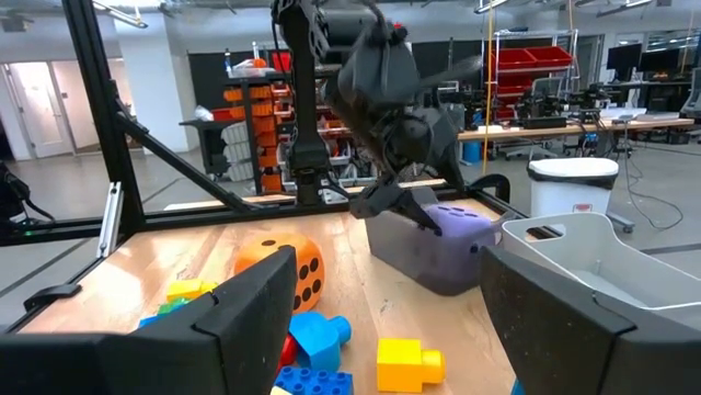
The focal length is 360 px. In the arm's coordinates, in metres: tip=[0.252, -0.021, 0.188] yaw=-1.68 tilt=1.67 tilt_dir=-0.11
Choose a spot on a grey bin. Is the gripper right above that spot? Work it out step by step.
Grey bin: at (422, 264)
Going straight down, the gripper lands: below the image
Gap right in the image: about 0.067 m
Gap up in the image: about 0.317 m
Image right, in the arm's axes = (cos(yaw), sin(yaw)) = (cos(-1.68), sin(-1.68)) = (-0.109, -0.994)
Image up, in the arm's axes = (-sin(yaw), cos(yaw)) = (0.994, -0.109)
Move = gap right * image right + gap up * image up = 0.067 * (-0.109, -0.994) + 0.317 * (0.994, -0.109) = (0.308, -0.101) m
New position = tip + move = (0.252, -0.021) + (0.308, -0.101) = (0.560, -0.122) m
Distance to move = sqrt(0.308^2 + (-0.101)^2) = 0.324 m
Lined up (within 0.02 m)? 0.324 >= 0.02, so no
